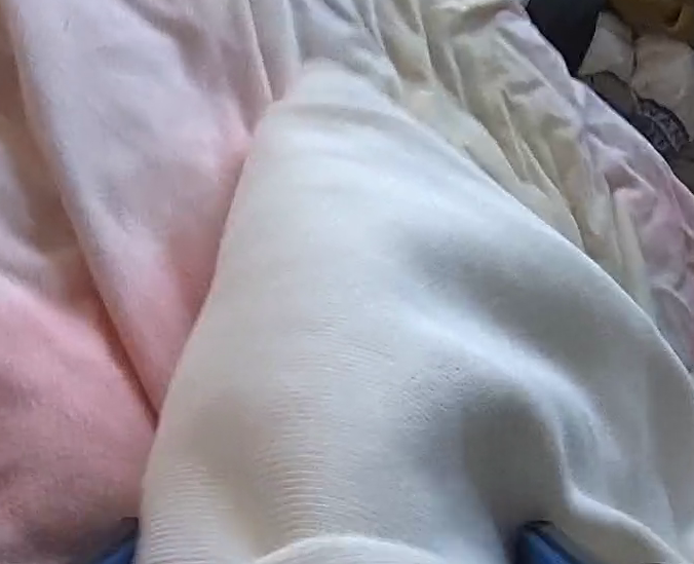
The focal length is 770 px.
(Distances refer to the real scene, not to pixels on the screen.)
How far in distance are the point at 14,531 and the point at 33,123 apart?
111 millimetres

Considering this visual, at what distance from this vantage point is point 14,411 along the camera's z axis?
0.16 meters

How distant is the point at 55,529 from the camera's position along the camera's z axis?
0.15 meters

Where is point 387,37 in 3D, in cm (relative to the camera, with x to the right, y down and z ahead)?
(2.4, -14.4, 43.8)

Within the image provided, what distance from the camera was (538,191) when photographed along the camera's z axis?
47.9 cm

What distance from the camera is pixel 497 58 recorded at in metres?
0.53

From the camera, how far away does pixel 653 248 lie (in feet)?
1.81

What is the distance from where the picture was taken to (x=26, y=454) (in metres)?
0.16

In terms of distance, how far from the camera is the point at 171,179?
0.23 meters

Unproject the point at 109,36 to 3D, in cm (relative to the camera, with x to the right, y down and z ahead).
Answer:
(-7.8, -8.2, 23.7)

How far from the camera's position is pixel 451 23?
501mm

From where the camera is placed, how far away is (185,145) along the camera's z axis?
238 mm

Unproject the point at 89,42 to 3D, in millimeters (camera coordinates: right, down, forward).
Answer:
(-81, -77, 228)
